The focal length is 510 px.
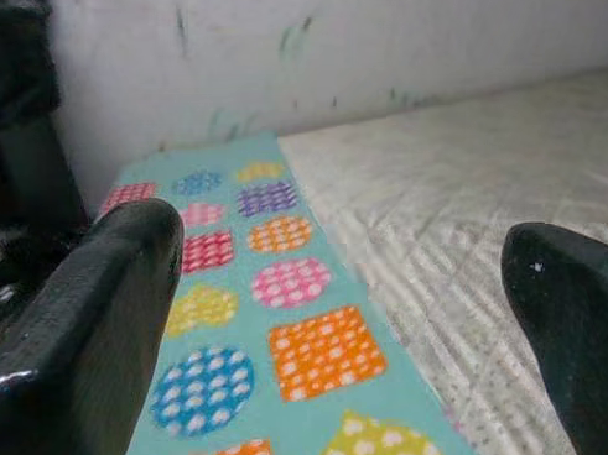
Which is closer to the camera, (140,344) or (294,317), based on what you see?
(140,344)

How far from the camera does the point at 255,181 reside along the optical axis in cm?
114.9

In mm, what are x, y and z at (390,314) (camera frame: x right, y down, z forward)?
(116, 116, 681)

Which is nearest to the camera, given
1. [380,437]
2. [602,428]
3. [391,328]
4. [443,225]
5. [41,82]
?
[602,428]

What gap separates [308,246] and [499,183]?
40.7cm

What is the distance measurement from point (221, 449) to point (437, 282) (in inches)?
14.56

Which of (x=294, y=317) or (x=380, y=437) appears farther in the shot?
(x=294, y=317)

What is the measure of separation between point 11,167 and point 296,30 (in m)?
0.785

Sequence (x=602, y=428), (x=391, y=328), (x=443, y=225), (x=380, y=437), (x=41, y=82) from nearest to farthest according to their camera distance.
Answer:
(x=602, y=428), (x=380, y=437), (x=391, y=328), (x=443, y=225), (x=41, y=82)

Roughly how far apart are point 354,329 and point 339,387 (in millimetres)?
97

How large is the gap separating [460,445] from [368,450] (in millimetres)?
88

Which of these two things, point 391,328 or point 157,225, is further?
point 391,328

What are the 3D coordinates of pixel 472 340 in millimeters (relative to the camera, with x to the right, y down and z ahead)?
(204, 137, 615)

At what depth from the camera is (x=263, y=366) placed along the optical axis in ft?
2.066

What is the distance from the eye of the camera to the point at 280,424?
550 mm

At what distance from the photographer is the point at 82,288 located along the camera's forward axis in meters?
0.068

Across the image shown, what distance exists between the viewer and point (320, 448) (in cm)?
51.7

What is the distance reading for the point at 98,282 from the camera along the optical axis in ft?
0.226

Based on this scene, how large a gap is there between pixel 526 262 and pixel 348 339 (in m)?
0.572

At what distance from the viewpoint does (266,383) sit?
604 mm

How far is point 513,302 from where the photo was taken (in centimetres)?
9.8

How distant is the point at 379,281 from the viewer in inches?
29.54

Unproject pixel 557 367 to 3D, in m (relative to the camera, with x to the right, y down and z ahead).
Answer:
(0.042, 0.023, 0.084)
